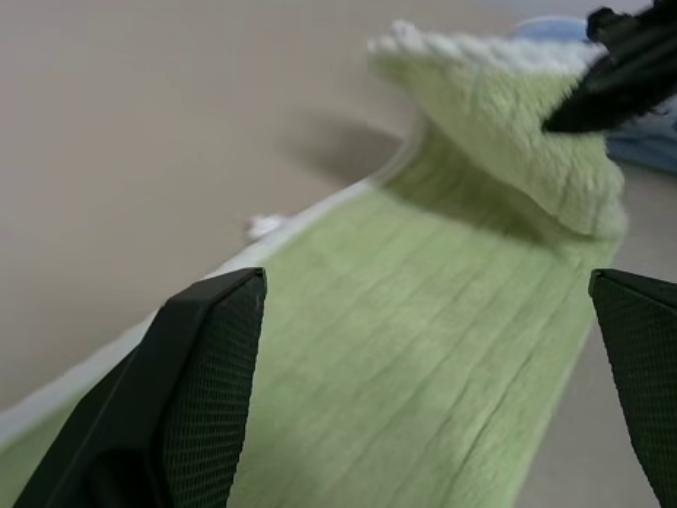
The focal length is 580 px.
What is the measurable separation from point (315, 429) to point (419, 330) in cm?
5.5

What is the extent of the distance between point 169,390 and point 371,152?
0.236 meters

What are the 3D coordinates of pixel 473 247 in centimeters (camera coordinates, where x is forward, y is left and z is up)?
(24.0, -5.7, 0.3)

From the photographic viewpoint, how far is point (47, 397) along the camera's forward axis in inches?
6.05

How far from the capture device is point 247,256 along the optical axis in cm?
21.0

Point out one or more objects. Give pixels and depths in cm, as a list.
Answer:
- light blue cloth [674, 142]: 35.8 cm

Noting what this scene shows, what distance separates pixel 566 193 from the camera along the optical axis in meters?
0.230

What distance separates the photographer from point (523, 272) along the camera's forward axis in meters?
0.233

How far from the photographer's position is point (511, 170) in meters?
0.228

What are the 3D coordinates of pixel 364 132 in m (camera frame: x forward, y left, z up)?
(0.304, -0.014, 0.065)

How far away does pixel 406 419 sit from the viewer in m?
0.168

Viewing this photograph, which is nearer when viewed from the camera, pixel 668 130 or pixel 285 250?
pixel 285 250

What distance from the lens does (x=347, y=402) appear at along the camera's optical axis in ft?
0.553

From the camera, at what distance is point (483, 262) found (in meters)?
0.234

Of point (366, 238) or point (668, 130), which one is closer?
point (366, 238)

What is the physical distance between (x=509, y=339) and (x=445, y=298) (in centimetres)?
2.7
